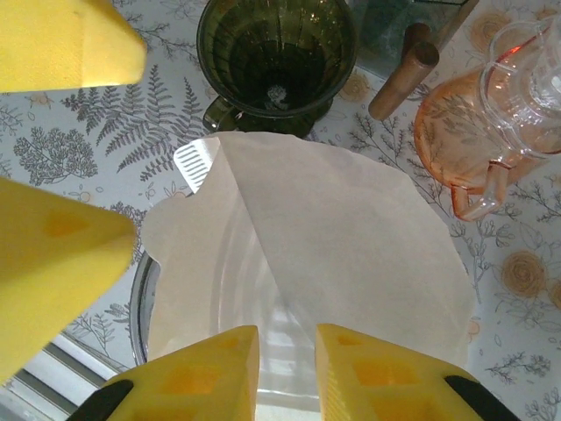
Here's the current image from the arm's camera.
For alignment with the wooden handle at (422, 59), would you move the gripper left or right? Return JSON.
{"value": "right"}

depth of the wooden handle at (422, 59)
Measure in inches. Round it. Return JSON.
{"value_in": 8}

